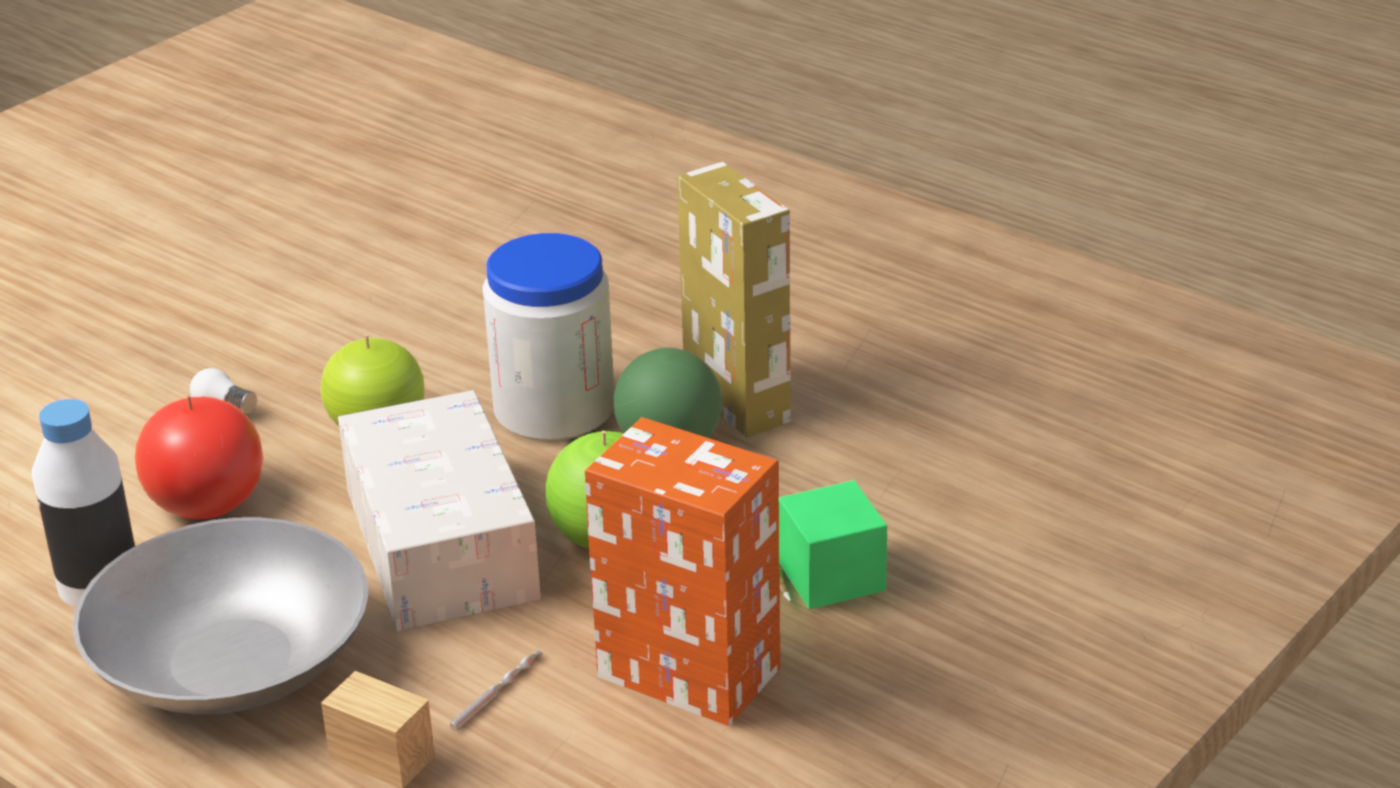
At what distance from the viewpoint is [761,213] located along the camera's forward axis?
1541 mm

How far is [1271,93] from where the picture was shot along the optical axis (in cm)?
359.7

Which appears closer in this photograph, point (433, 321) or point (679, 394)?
point (679, 394)

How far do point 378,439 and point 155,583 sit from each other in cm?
17.0

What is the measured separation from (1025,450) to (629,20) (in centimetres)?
240.0

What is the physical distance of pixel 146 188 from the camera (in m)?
1.956

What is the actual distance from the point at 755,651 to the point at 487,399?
0.381m

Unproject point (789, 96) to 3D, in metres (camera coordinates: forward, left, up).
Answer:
(3.630, -0.139, 0.463)

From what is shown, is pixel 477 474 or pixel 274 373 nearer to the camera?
pixel 477 474

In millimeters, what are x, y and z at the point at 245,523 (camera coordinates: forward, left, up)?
(1480, 288, -82)

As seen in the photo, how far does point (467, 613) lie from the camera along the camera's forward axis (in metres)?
1.463

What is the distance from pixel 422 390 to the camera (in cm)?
162.3

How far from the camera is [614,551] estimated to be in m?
1.348

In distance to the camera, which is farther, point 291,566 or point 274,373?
point 274,373

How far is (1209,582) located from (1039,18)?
2.500m

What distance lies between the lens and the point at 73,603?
1.482m

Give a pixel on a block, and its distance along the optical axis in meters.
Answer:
(378, 729), 1.317 meters

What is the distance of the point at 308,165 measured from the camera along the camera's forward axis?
1984 mm
